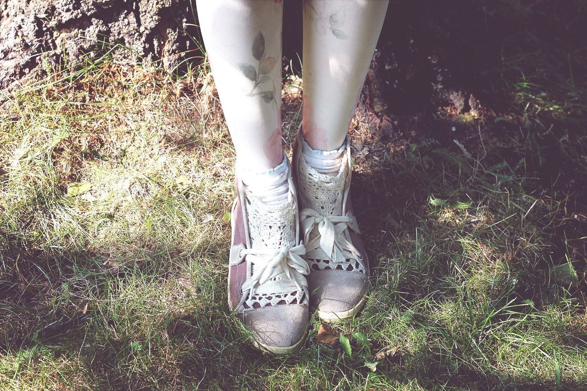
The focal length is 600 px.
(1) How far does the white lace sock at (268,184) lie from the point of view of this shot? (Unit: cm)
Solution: 78.8cm
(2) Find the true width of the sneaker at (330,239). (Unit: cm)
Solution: 7.9cm
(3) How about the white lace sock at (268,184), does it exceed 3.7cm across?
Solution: yep
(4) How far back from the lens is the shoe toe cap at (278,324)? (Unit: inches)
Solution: 31.8in
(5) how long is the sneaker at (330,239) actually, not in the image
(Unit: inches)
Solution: 11.1in
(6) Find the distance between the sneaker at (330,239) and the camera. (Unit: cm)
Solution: 85.3cm
